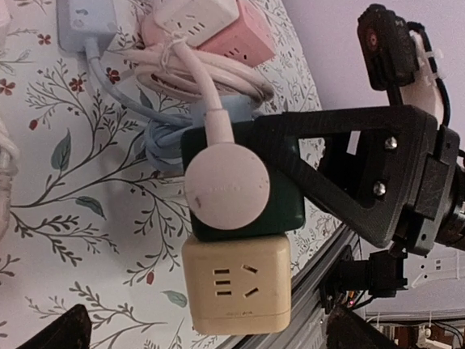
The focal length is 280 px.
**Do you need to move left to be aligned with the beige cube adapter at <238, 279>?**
No

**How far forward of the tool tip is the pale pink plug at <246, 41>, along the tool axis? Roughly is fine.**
20 centimeters

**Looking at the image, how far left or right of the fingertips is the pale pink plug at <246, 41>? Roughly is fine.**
Right: 3 centimeters

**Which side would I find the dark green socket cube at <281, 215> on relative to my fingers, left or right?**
Right

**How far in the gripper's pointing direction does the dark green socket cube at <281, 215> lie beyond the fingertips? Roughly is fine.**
5 centimeters

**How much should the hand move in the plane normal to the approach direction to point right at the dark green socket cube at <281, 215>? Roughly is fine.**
Right: 3 centimeters / up: 2 centimeters

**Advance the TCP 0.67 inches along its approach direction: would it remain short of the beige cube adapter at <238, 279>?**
Yes

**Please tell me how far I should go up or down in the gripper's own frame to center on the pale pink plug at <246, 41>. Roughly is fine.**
Up: 11 centimeters

